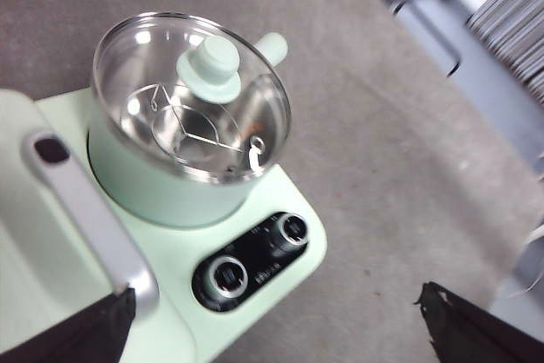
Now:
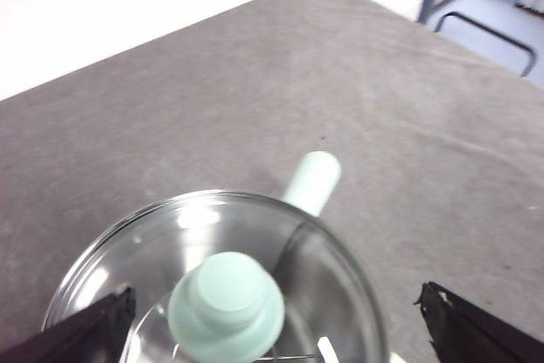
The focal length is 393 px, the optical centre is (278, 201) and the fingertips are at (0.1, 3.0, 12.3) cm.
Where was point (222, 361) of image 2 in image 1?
[203, 95]
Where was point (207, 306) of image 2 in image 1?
[208, 54]
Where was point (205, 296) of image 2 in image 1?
[208, 49]
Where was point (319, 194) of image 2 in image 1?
[274, 57]
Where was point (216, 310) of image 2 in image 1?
[211, 61]
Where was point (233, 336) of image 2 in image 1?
[213, 84]
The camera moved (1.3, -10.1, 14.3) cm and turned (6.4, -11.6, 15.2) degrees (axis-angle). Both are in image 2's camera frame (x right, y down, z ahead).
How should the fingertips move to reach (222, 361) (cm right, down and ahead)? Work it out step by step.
Same point in image 1: (203, 95)
Lens distortion: small
Without the rotation = (203, 95) rotated by (-6.4, 11.6, -15.2) degrees = (265, 154)
Disparity in y = 154 - 361 = -207 px
Pixels from centre = 154 - 201 = -47 px
Depth = (focal length × move down - pixels from centre × move ahead) / disparity = (393 × (-10.1) - (-47) × 14.3) / (-207) = (-3969.3 - (-672.1)) / (-207) = -3297.2 / (-207) = 15.9 cm
Right of the camera = (x - centre x) × depth / focal length = (222 - 278) × 15.9 / 393 = -2.3 cm
Down from the camera = (y - centre y) × depth / focal length = (361 - 201) × 15.9 / 393 = 6.5 cm
Offset = (right, down, depth) - fingertips = (-2.3, 6.5, 15.9) - (0.1, 3.0, 12.3) = (-2.4, 3.5, 3.6) cm
Between the fingers? no
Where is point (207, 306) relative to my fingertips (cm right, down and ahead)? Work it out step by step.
Same point in image 1: (208, 54)
Lens distortion: small
Without the rotation = (208, 54) rotated by (-6.4, 11.6, -15.2) degrees = (260, 116)
Disparity in y = 116 - 306 = -190 px
Pixels from centre = 116 - 201 = -85 px
Depth = (focal length × move down - pixels from centre × move ahead) / disparity = (393 × (-10.1) - (-85) × 14.3) / (-190) = (-3969.3 - (-1215.5)) / (-190) = -2753.8 / (-190) = 14.5 cm
Right of the camera = (x - centre x) × depth / focal length = (207 - 278) × 14.5 / 393 = -2.6 cm
Down from the camera = (y - centre y) × depth / focal length = (306 - 201) × 14.5 / 393 = 3.9 cm
Offset = (right, down, depth) - fingertips = (-2.6, 3.9, 14.5) - (0.1, 3.0, 12.3) = (-2.7, 0.9, 2.2) cm
Between the fingers? no
